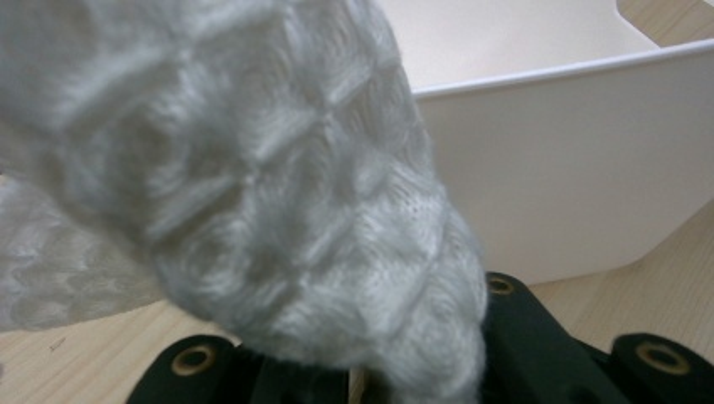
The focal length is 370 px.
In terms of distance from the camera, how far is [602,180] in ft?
0.41

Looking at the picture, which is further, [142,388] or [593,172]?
[593,172]

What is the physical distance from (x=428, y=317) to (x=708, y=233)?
24.7 cm

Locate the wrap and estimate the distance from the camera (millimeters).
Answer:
[270,194], 52 millimeters

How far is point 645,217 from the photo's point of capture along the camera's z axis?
16.2 centimetres

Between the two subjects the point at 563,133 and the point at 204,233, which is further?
the point at 563,133

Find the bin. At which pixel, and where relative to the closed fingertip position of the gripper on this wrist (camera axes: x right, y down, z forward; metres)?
(581,159), offset (0.059, -0.015, -0.001)

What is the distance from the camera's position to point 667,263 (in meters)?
0.20

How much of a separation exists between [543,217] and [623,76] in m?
0.07

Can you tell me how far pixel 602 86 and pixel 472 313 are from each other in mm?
68

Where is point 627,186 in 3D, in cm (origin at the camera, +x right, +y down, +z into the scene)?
(9.8, -0.6, 13.2)

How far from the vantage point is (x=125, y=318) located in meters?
0.22

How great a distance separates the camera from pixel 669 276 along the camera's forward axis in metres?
0.20

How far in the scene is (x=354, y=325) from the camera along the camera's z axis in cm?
5.6

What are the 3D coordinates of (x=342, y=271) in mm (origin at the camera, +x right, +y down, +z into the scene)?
(-2, 11, 56)

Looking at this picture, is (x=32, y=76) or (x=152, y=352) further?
(x=152, y=352)

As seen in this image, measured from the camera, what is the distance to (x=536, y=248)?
6.65 inches

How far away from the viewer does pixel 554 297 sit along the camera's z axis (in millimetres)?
199

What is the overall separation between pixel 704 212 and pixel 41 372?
1.313 feet
